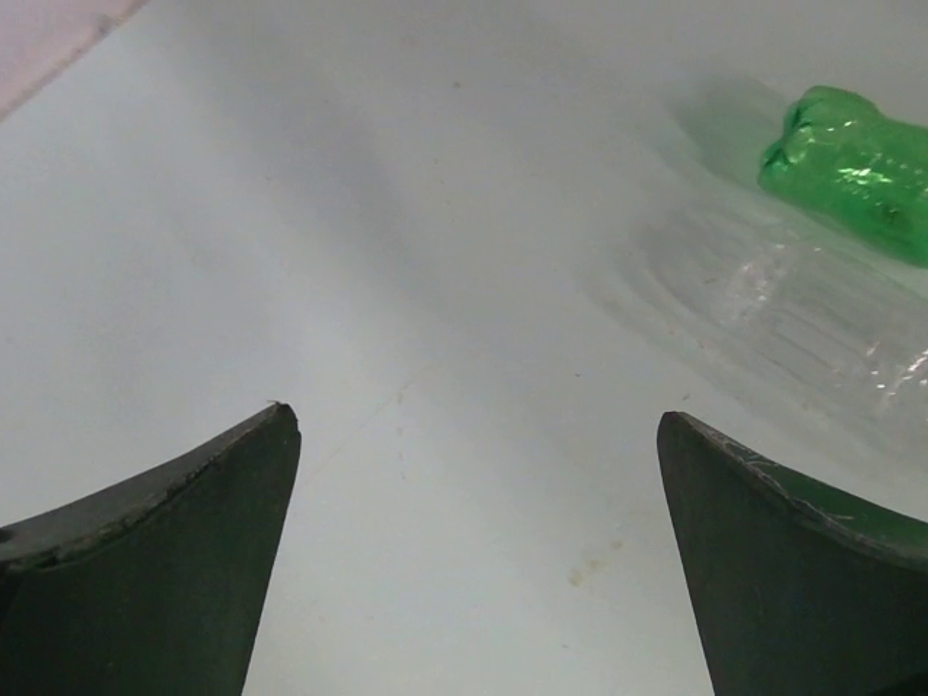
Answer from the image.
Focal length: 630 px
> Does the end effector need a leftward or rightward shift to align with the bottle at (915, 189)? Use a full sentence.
Compared with the jaws, the bottle at (915, 189) is off to the right.
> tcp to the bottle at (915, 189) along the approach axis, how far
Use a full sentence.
Along the gripper's pointing direction, the bottle at (915, 189) lies ahead of the fingertips by 0.167 m.
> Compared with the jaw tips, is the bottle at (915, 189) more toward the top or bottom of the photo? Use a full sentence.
The bottle at (915, 189) is closer to the top edge than the jaw tips.
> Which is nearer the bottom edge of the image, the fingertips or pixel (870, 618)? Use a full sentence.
Pixel (870, 618) is closer to the bottom edge than the fingertips.
